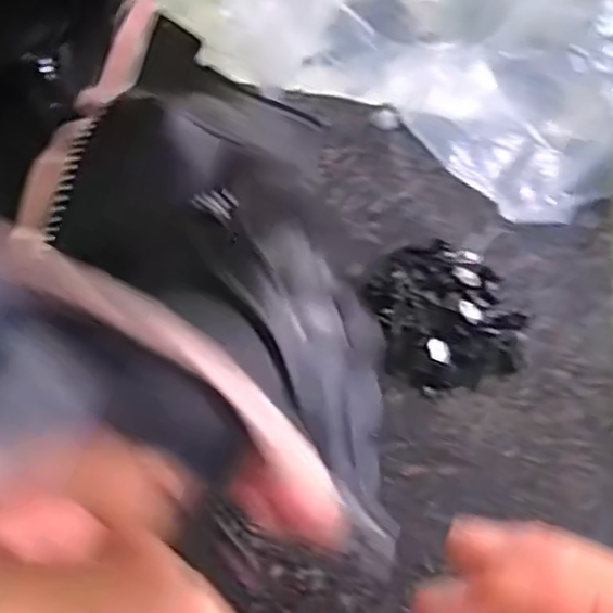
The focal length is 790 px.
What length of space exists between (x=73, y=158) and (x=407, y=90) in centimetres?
23.3

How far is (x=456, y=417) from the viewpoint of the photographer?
400mm

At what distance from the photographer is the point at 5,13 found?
1.588ft

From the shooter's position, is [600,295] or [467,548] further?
[600,295]

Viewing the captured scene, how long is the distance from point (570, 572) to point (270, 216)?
186 millimetres

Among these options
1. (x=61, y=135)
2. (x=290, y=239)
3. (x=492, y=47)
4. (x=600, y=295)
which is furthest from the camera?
(x=492, y=47)

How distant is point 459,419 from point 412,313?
0.058 m

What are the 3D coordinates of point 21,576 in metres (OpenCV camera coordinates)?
(-0.063, 0.060, 0.174)

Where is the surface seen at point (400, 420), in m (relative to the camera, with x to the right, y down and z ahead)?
(0.046, 0.056, 0.393)

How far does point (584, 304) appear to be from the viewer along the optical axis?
43.9 cm

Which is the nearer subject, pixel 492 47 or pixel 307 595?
pixel 307 595

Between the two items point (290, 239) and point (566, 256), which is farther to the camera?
point (566, 256)

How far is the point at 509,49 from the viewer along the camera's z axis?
1.752 ft

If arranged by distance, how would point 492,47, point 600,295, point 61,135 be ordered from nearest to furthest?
point 61,135 < point 600,295 < point 492,47

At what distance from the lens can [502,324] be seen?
0.423 m

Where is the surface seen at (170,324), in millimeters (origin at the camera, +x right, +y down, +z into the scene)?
(-23, 3, 130)

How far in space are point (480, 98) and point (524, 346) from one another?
0.178m

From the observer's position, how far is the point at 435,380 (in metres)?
0.406

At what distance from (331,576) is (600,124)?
32.3cm

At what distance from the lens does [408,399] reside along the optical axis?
0.398 m

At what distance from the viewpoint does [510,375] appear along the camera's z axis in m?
0.411

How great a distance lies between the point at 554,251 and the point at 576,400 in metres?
0.090

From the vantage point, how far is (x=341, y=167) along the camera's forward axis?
0.465 meters
